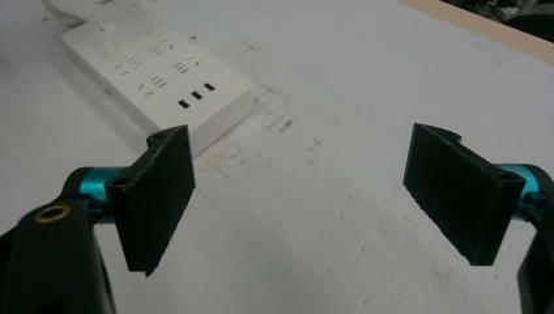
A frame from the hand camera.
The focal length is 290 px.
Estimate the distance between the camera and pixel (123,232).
Pixel (123,232) has a depth from the camera of 7.3 cm.
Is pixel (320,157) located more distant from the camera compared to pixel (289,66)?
No
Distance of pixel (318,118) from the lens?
Relative to the camera, pixel (318,118) sits at a depth of 26.6 cm.
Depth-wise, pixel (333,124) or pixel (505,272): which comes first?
Comparing pixel (333,124) with pixel (505,272), the nearer to the camera is pixel (505,272).
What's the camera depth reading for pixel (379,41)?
The camera depth at pixel (379,41) is 33.2 cm.
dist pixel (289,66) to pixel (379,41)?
In the real scene, pixel (289,66) and pixel (379,41) are separated by 11.5 cm, point to point.
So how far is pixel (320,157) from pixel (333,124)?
As the crow flies, pixel (320,157) to pixel (333,124) is 3.9 cm.
